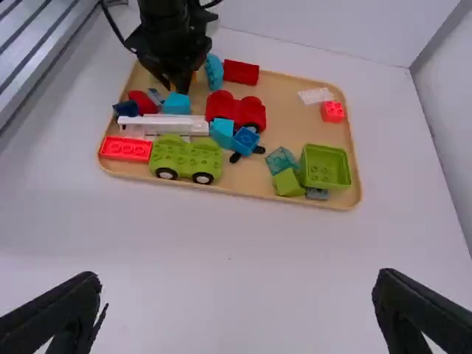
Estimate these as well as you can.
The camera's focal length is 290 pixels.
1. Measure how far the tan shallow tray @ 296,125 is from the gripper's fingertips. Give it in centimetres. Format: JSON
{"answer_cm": 42.6}
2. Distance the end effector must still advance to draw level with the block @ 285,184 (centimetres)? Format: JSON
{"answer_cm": 28.5}
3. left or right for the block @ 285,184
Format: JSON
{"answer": "right"}
